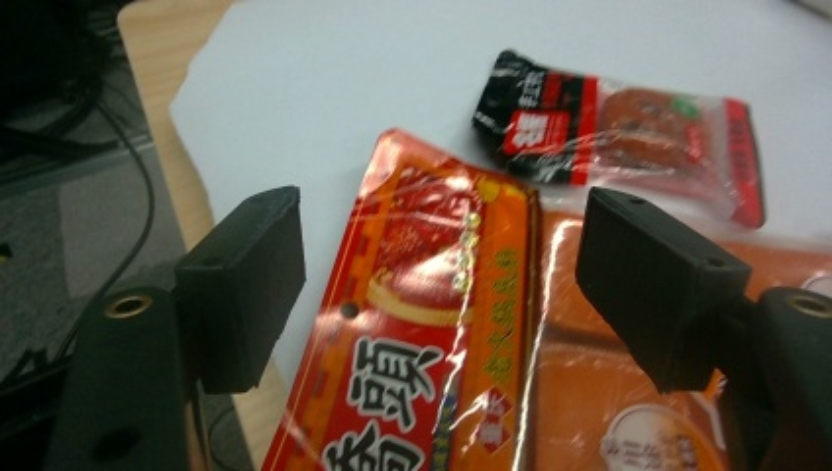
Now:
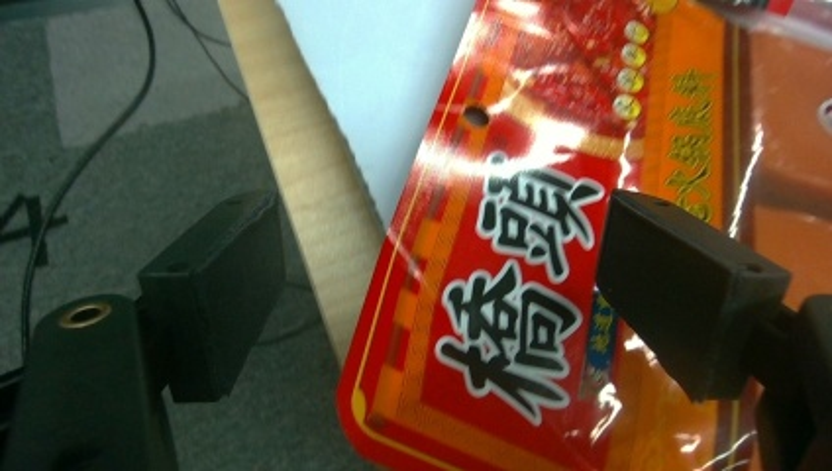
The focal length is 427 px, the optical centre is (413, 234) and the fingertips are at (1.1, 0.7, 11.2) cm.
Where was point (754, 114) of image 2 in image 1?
[544, 280]
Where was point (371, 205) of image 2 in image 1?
[280, 383]
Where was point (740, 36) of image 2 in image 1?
[538, 216]
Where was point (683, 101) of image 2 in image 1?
[501, 273]
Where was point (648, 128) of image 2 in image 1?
[477, 297]
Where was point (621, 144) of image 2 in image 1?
[457, 313]
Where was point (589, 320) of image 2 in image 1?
[430, 458]
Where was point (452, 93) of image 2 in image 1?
[331, 297]
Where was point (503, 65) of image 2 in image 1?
[369, 268]
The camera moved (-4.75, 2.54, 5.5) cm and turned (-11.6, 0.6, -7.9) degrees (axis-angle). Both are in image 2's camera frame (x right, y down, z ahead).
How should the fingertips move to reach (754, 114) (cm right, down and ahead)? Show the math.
In image 1: (544, 280)
Lens distortion: small
Corrected for the turn = (544, 280) rotated by (11.6, -0.6, 7.9) degrees = (537, 211)
Shift in x = 537 - 754 = -217 px
Pixels from centre = 537 - 413 = 124 px
Depth = (focal length * move right - pixels from centre * move ahead) / shift = (427 * (-4.75) - 124 * 5.5) / (-217) = (-2028.25 - 682) / (-217) = -2710.25 / (-217) = 12.5 cm
Right of the camera = (x - centre x) * depth / focal length = (754 - 413) * 12.5 / 427 = 10.0 cm
Down from the camera = (y - centre y) * depth / focal length = (114 - 234) * 12.5 / 427 = -3.5 cm
From the fingertips = (right, down, depth) - fingertips = (10.0, -3.5, 12.5) - (1.1, 0.7, 11.2) = (8.9, -4.2, 1.3) cm
Between the fingers? no
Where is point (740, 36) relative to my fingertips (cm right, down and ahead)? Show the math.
In image 1: (538, 216)
Lens distortion: small
Corrected for the turn = (538, 216) rotated by (11.6, -0.6, 7.9) degrees = (544, 146)
Shift in x = 544 - 740 = -196 px
Pixels from centre = 544 - 413 = 131 px
Depth = (focal length * move right - pixels from centre * move ahead) / shift = (427 * (-4.75) - 131 * 5.5) / (-196) = (-2028.25 - 720.5) / (-196) = -2748.75 / (-196) = 14.0 cm
Right of the camera ≈ 10.9 cm
Down from the camera ≈ -6.6 cm
From the fingertips = (right, down, depth) - fingertips = (10.9, -6.6, 14.0) - (1.1, 0.7, 11.2) = (9.8, -7.3, 2.8) cm
Between the fingers? no
